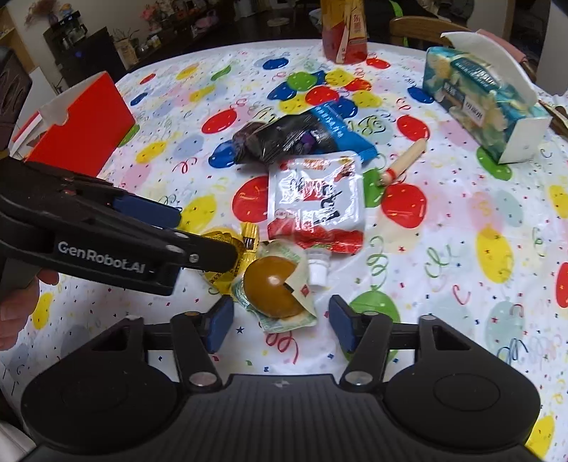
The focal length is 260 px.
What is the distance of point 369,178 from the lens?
0.221 metres

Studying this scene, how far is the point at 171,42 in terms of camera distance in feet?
7.431

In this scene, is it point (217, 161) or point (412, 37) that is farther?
point (412, 37)

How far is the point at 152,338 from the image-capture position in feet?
0.261

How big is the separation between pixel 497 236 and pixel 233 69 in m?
0.458

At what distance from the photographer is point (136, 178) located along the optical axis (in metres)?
0.279

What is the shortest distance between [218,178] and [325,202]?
0.118m

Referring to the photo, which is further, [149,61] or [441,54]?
[149,61]

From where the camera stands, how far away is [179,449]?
34 millimetres

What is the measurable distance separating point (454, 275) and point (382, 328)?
4.96 inches

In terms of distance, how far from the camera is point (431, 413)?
0.130 feet

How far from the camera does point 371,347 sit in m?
0.070

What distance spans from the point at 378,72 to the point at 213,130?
0.261m

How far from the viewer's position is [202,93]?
1.185 ft

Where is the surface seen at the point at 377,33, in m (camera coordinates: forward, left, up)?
(1.251, -0.620, 1.302)

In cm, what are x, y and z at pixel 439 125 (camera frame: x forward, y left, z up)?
(24.8, -18.3, 12.8)

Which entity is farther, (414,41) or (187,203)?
(414,41)

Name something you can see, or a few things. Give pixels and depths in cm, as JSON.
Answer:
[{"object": "black wrapper", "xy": [284, 140], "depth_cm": 19.1}, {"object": "tissue box", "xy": [486, 103], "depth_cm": 18.6}, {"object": "jelly cup", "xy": [271, 284], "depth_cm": 15.0}, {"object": "blue packet", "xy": [340, 124], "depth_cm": 21.8}, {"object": "yellow packet", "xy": [245, 245], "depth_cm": 19.3}, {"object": "small wooden stick", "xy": [403, 162], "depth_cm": 22.0}]
